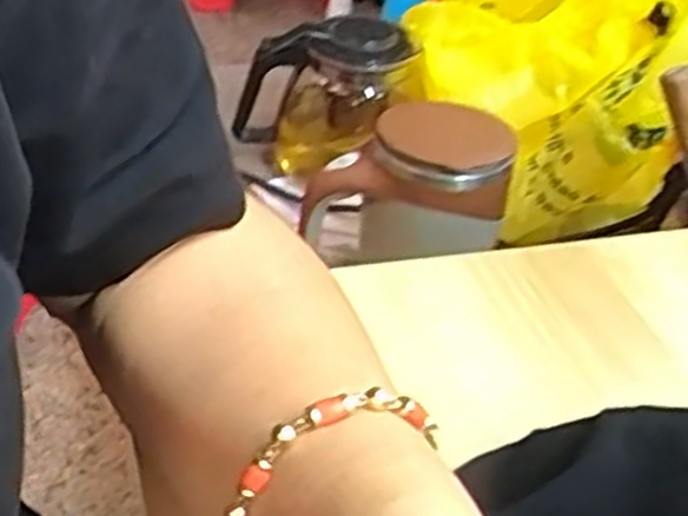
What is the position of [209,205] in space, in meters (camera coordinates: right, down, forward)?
(-0.043, -0.016, 0.280)

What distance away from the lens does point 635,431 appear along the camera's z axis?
0.33 m

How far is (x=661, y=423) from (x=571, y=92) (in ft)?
1.32

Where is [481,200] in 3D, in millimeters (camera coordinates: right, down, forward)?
(82, -35, 596)

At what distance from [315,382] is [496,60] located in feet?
1.78

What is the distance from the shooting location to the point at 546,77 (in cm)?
69.5

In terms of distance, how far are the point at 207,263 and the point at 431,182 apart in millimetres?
317

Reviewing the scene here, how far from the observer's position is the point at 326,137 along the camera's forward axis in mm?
760

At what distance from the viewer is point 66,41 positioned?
0.716 feet

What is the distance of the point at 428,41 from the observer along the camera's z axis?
760mm

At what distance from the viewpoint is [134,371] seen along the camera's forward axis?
0.27 metres

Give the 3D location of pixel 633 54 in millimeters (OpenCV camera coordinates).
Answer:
(194, -140, 678)

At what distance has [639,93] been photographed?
25.39 inches

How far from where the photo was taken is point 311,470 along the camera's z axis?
0.20 metres

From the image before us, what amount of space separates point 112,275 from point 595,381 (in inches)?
8.08

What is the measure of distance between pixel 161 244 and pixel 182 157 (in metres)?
0.04

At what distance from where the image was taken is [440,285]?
0.42m

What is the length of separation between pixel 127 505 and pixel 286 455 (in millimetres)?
132
